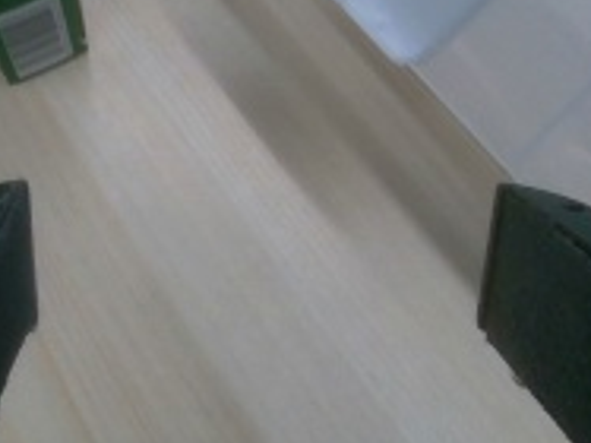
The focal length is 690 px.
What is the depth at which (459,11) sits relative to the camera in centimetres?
15.7

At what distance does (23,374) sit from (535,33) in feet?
0.607

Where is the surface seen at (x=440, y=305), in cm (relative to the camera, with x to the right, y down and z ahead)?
(4.0, 2.3, 20.4)

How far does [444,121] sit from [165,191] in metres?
0.092

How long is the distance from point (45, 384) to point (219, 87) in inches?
4.09

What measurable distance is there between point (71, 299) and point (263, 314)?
5.3cm

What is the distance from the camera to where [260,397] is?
185mm

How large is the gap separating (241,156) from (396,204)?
0.160 feet

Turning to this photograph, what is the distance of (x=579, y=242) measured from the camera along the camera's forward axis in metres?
0.087

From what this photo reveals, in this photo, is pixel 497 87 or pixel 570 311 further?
pixel 497 87

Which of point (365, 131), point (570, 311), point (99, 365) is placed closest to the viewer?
point (570, 311)

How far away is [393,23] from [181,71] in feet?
0.259

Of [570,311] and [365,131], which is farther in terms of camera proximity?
[365,131]

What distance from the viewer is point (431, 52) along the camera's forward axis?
164mm

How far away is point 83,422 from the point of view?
0.174m

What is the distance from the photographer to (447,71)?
0.233 meters

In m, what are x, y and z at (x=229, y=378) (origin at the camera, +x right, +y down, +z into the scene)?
(-0.018, 0.041, 0.185)

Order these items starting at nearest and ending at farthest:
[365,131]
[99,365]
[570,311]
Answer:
[570,311]
[99,365]
[365,131]

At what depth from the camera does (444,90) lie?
231 mm

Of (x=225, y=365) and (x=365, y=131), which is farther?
(x=365, y=131)

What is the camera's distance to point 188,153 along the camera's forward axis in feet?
0.678

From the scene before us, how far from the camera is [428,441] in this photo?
0.190m

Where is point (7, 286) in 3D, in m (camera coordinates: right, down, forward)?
(-0.038, 0.009, 0.086)
